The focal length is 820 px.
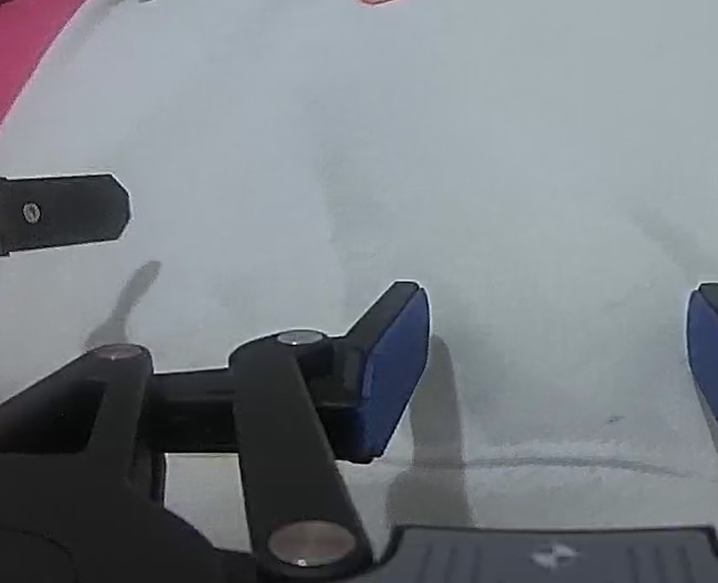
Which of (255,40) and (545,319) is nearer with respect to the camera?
(545,319)

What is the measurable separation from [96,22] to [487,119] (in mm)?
298

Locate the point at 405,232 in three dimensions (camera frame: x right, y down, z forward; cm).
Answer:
(1.2, -1.5, 21.2)

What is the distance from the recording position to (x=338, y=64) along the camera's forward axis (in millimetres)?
293

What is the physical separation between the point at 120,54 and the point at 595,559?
394 millimetres

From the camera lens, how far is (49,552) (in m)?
0.062

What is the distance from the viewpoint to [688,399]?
0.151 meters

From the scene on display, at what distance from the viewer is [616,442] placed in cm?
15.2

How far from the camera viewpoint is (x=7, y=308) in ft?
0.916

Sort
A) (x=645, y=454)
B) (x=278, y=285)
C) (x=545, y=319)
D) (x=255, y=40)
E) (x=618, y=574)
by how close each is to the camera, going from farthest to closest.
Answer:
(x=255, y=40)
(x=278, y=285)
(x=545, y=319)
(x=645, y=454)
(x=618, y=574)

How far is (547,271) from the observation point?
0.601 ft

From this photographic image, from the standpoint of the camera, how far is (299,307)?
8.31 inches

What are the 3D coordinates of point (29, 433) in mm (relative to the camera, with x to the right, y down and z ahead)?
(-36, 16, 83)

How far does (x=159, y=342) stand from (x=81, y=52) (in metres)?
0.260

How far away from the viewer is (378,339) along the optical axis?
11.5 centimetres

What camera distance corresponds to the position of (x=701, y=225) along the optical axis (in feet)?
0.568

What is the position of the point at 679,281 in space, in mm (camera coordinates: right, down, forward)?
(68, -1, 167)

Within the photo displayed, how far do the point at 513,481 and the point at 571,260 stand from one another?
0.179ft

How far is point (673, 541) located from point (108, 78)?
0.373 meters

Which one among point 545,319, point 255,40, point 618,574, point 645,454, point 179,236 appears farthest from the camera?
point 255,40

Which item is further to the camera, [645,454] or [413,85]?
[413,85]

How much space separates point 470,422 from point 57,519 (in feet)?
0.373

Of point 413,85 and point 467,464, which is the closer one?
point 467,464
